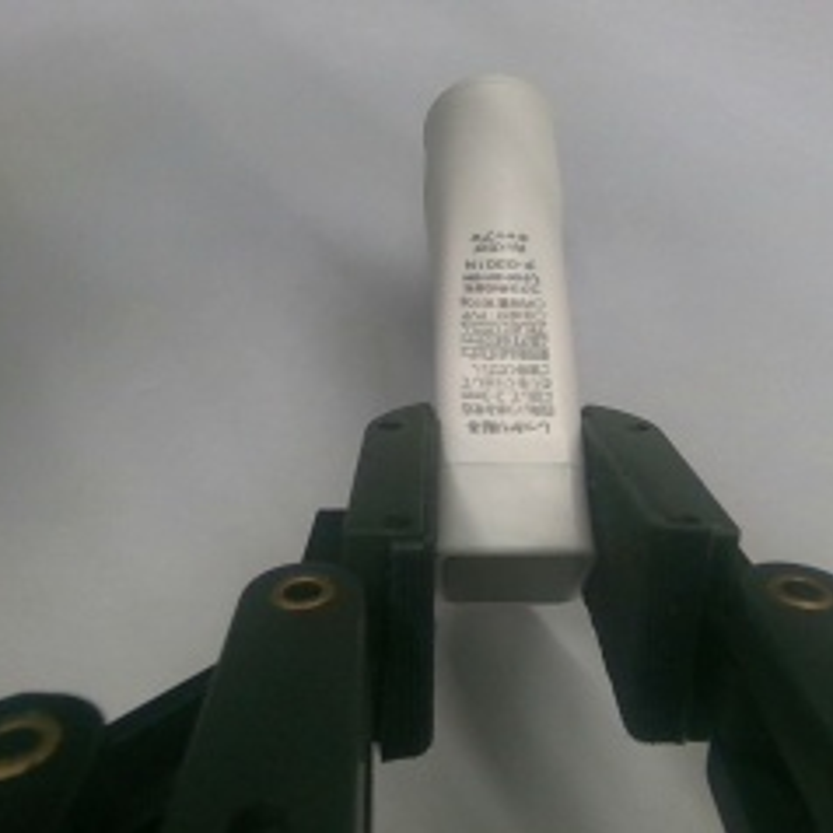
Query: Before the grasp: does the white tube fit within a 3 cm grip aperture?
A. No
B. Yes
Result: B
